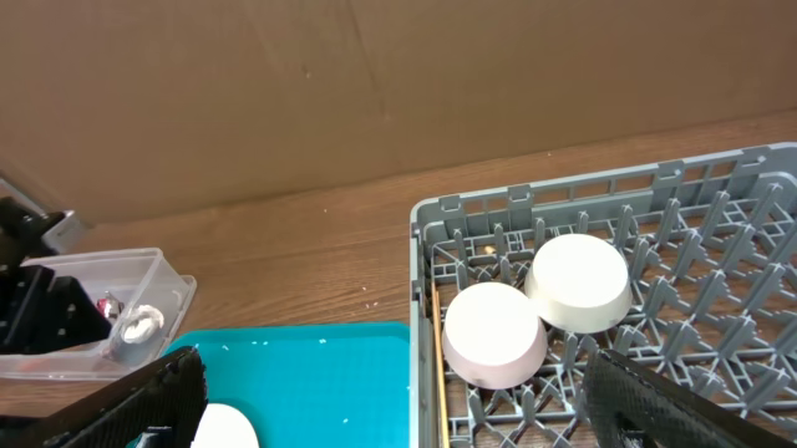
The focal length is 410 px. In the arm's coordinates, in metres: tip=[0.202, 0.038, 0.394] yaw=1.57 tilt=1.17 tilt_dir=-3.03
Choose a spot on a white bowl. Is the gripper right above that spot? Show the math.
White bowl: at (493, 330)
Going straight down, the gripper lands: below the picture
Offset right in the picture ≈ 0.026 m
Offset up in the picture ≈ 0.163 m
Picture right, in the arm's axes = (cos(yaw), sin(yaw)) = (cos(1.57), sin(1.57)) = (0.001, 1.000)
Picture up, in the arm's axes = (-sin(yaw), cos(yaw)) = (-1.000, 0.001)
Move = offset right · picture right + offset up · picture up = 0.026 · (0.001, 1.000) + 0.163 · (-1.000, 0.001) = (-0.163, 0.026) m
Goal = tip + move = (0.202, 0.038) + (-0.163, 0.026) = (0.039, 0.064) m
Length of the move = √((-0.163)² + 0.026²) = 0.165 m
Lined up (within 0.02 m)? 0.165 ≥ 0.02, so no
